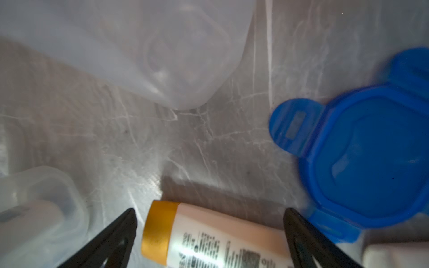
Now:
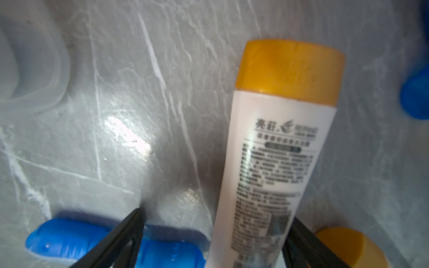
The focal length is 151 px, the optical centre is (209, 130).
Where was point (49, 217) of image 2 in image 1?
out of view
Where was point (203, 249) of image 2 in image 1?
out of view
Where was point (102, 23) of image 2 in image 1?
[108, 195]
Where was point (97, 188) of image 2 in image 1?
out of view
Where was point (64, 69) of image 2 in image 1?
[87, 218]
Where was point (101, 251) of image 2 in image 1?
on the gripper
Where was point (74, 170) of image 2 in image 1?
out of view
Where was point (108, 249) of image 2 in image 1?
on the gripper
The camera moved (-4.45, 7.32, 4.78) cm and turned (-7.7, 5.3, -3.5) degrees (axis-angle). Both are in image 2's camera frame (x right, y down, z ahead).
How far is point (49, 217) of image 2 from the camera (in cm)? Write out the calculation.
Same point in image 1: out of view, so can't triangulate
Depth ≈ 9.8 cm
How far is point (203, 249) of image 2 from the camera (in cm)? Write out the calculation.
Same point in image 1: out of view, so can't triangulate
Depth ≈ 10.4 cm
